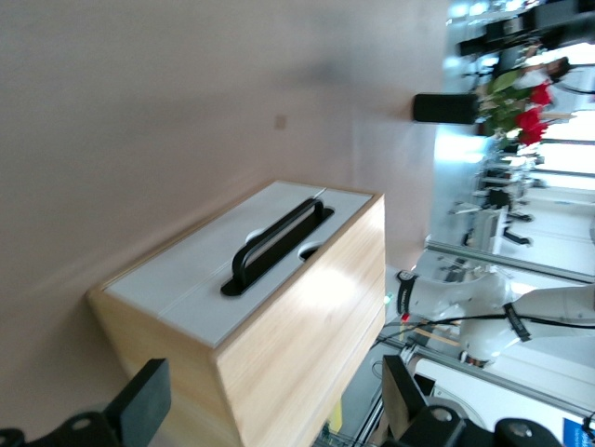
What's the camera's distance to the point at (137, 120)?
16.2 in.
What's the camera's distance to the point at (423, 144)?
55.4 in.
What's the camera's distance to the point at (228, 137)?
21.1 in.
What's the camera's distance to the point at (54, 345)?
15.0 in.
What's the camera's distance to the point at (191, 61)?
18.0 in.
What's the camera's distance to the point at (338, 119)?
31.6 in.
